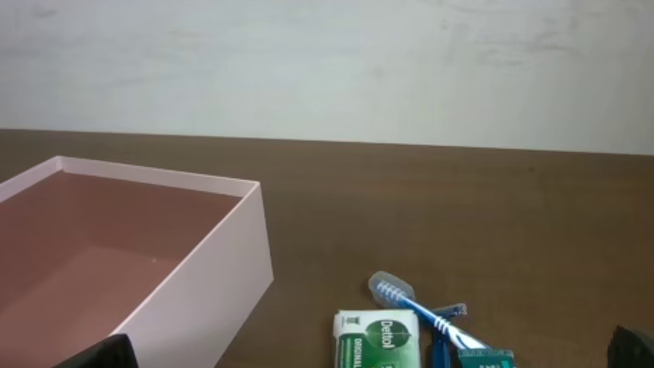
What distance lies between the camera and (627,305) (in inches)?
13.09

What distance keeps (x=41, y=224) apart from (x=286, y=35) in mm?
352

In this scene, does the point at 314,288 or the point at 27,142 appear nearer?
the point at 314,288

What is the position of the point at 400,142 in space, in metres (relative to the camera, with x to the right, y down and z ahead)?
(0.102, -0.057, 0.627)

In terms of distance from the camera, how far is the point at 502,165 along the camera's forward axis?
55.7 cm

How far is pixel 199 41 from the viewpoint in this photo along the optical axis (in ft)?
2.023

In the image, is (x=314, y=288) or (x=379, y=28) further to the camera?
(x=379, y=28)

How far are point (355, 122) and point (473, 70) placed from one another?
16.8cm

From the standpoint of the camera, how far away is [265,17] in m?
0.584

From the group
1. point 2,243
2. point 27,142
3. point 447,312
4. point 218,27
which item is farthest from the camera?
point 27,142

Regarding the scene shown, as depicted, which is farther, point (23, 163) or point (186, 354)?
point (23, 163)

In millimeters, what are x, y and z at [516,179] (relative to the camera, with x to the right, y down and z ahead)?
(225, -6, 525)

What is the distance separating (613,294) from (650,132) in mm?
319

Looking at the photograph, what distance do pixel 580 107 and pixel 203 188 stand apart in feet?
1.545

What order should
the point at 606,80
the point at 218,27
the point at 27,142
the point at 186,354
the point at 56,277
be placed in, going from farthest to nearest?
the point at 27,142 → the point at 218,27 → the point at 606,80 → the point at 56,277 → the point at 186,354

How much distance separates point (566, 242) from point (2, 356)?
459mm

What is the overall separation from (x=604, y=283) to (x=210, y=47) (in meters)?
0.530

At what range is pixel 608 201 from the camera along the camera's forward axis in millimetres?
470

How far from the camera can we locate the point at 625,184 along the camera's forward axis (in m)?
0.500

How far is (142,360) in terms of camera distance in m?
0.236

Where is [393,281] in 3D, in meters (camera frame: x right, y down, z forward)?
(0.050, 0.073, 0.339)

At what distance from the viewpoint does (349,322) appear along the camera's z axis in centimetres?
29.4

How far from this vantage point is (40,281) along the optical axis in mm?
391
